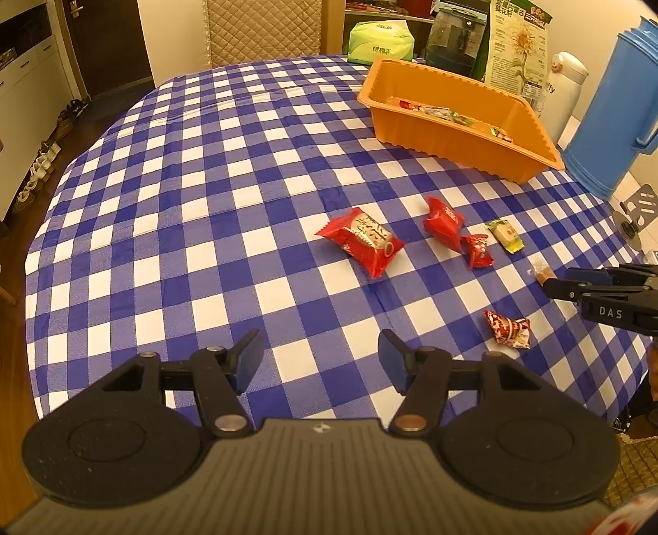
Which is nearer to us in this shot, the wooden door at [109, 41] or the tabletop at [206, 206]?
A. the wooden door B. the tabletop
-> B.
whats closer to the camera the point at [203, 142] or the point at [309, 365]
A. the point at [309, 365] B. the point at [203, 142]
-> A.
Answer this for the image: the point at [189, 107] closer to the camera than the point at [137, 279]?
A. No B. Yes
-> A.
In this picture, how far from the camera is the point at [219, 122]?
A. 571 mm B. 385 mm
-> B.
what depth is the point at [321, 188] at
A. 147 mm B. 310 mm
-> B.
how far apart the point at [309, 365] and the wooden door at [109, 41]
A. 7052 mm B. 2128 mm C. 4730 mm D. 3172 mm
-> D.
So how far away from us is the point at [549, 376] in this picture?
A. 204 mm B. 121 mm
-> A.
